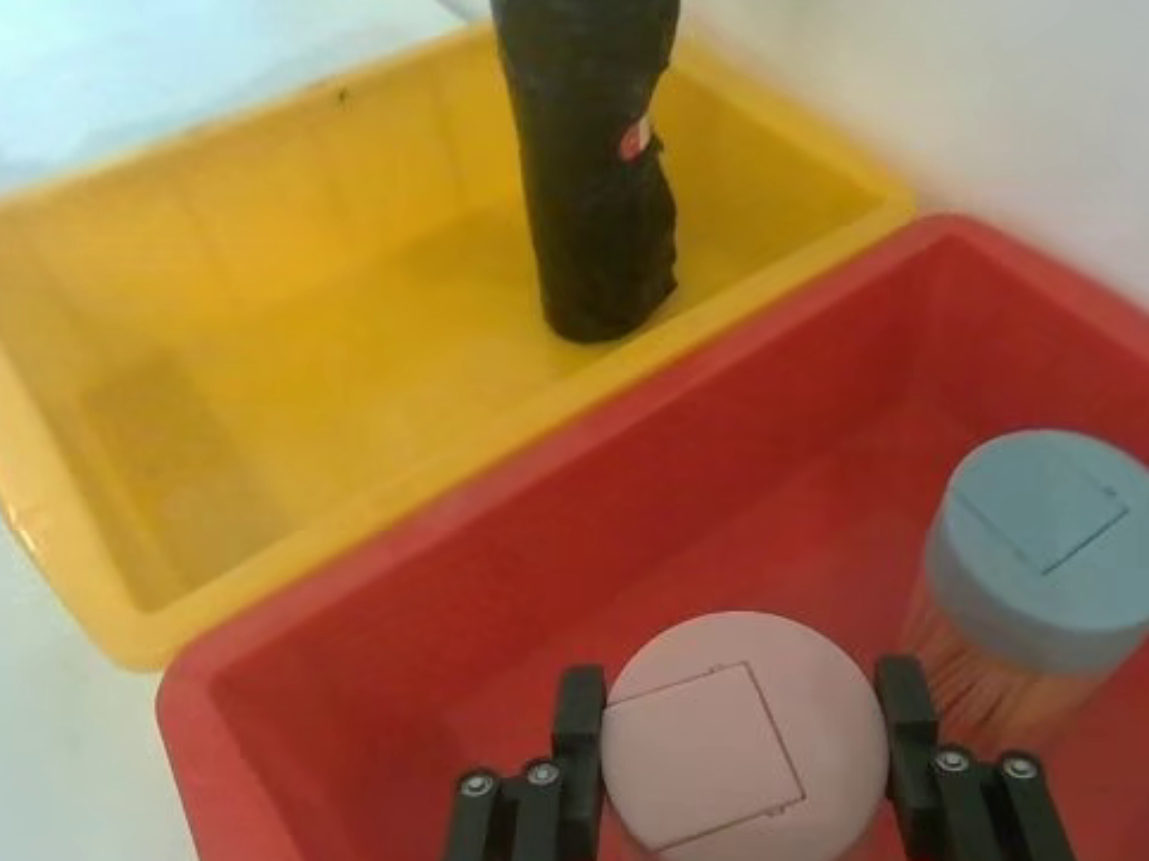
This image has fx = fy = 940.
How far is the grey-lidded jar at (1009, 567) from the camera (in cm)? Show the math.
Actual size ~ 4.4 cm
Opposite edges: (943, 501), (1113, 671)
Size in pixels = sqrt((1113 - 943)**2 + (671 - 501)**2) = 240 px
Depth = focal length * actual size / size in pixels = 940 * 4.4 / 240 = 17.2 cm
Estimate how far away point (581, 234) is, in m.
0.274
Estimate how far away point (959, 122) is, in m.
0.261
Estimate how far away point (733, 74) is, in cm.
32.0
